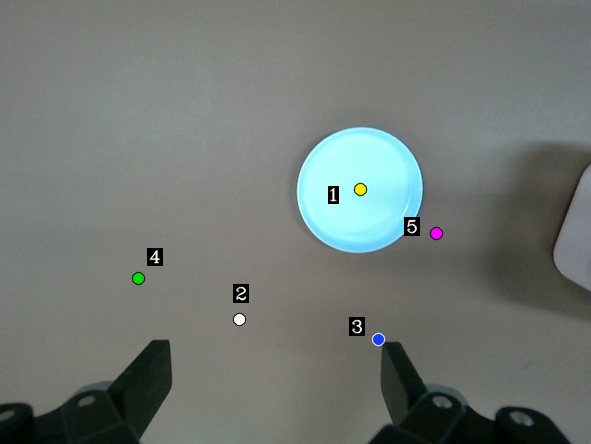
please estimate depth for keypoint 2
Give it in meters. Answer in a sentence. The camera is separated from keypoint 2 by 0.598 meters.
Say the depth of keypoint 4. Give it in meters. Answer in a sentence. From where the picture was taken, keypoint 4 is about 0.591 meters away.
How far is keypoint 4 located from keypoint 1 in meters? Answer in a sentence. The real-world distance between keypoint 4 and keypoint 1 is approximately 0.390 meters.
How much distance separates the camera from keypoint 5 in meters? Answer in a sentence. Along the camera's viewing axis, keypoint 5 is 0.556 meters out.
